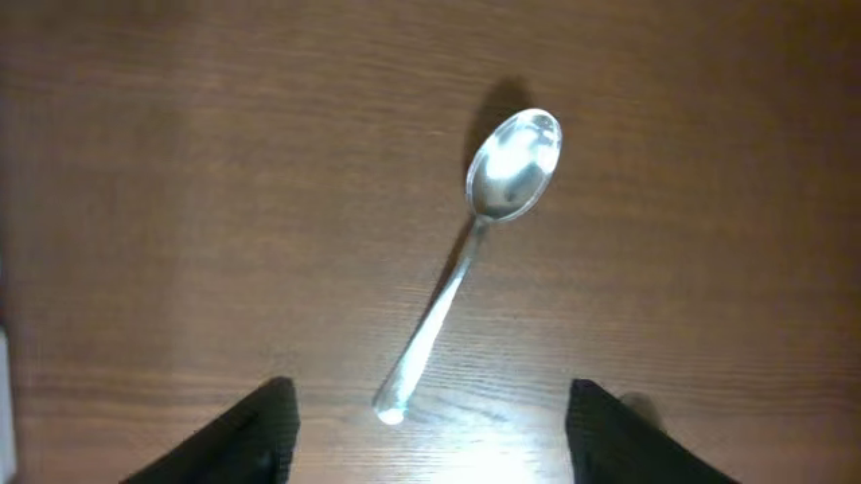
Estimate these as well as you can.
Query: what's the side-to-side gap from the fingers to the spoon
[metres] Format: JSON Count right as positive.
Result: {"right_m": 0.046}
Query: Along the gripper's pointing direction, how far is the fingertip plane from the spoon, in metres? Format: JSON
Result: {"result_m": 0.160}
